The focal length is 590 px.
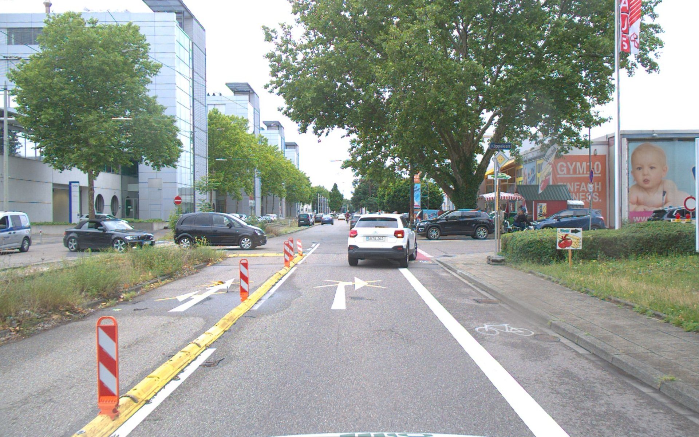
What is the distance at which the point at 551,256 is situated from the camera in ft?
51.3

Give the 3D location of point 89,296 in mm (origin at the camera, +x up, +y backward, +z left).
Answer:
(-1368, -10372, 4701)

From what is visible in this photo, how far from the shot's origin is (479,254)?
72.5 feet

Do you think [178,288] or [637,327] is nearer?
[637,327]

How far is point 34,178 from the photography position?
52803mm

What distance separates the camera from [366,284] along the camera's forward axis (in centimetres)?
1332

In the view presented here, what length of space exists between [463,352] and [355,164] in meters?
39.0

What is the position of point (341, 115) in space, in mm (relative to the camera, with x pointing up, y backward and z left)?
(6282, -39207, 926)

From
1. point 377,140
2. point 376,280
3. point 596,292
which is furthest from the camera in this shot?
point 377,140

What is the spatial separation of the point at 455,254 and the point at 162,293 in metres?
13.2

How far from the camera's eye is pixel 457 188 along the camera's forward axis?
39.6 metres

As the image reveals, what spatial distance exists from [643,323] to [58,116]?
157 feet

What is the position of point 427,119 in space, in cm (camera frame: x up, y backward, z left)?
(535, -3447, -427)

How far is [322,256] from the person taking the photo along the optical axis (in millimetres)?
21677

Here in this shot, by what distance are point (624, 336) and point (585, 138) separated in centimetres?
3606

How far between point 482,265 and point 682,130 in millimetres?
34459

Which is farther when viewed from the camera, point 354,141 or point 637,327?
point 354,141

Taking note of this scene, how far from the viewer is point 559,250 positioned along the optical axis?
16.4 m

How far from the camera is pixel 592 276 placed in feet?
43.2

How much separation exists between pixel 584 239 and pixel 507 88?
19.3 meters

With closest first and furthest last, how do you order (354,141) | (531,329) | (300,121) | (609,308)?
(531,329) → (609,308) → (300,121) → (354,141)

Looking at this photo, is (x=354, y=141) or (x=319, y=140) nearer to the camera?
(x=319, y=140)

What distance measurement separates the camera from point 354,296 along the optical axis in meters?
11.4
